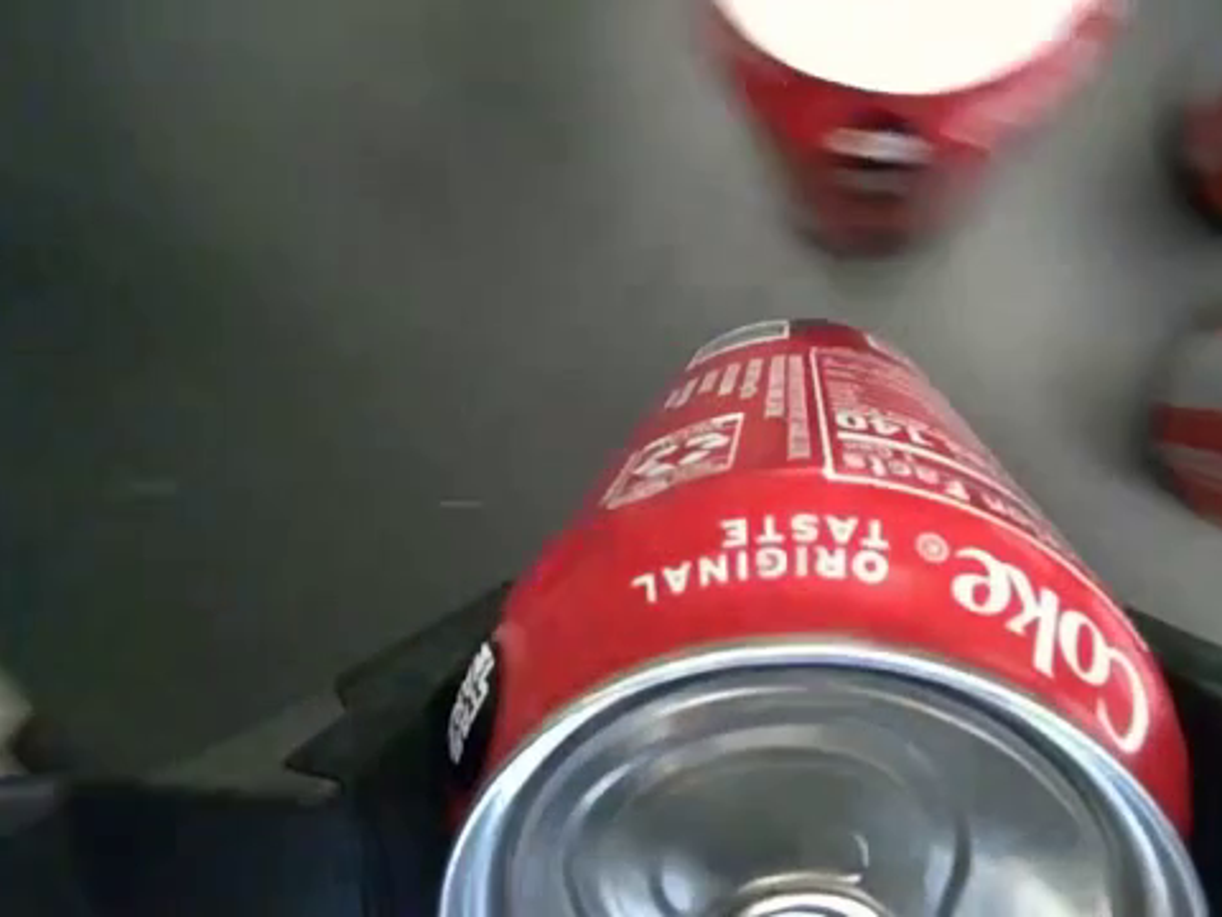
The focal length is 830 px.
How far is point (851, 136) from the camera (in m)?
0.13
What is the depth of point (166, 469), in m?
0.29
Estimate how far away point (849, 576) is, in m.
0.06
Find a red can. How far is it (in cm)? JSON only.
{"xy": [821, 648], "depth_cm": 6.0}
